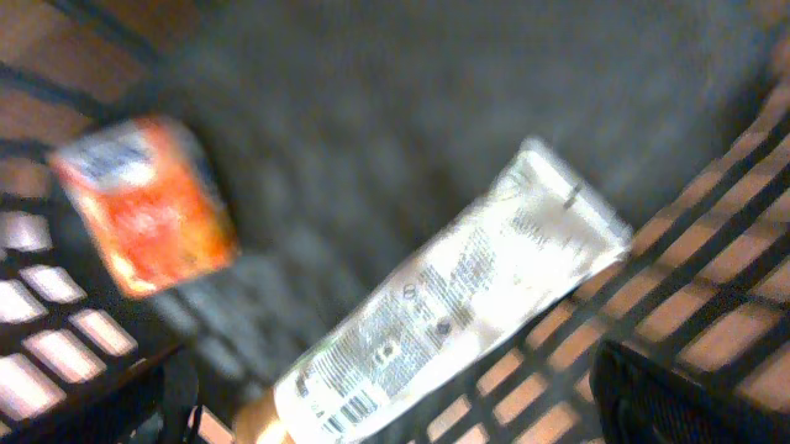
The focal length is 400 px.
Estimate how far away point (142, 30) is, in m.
0.178
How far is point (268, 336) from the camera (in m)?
0.227
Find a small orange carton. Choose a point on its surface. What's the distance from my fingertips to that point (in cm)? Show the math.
Where the fingertips would meet: at (392, 364), depth ≈ 9.5 cm
Small orange carton: at (132, 168), depth ≈ 18.3 cm
Ahead = object depth - fingertip depth = 18.3 - 9.5 = 8.8 cm
Right of the fingertips ≈ -12.0 cm
Down from the fingertips ≈ -5.9 cm
Straight-line distance = √(ahead² + right² + down²) = √(8.8² + (-12.0)² + (-5.9)²) = 16.0 cm
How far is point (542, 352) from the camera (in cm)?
21.0
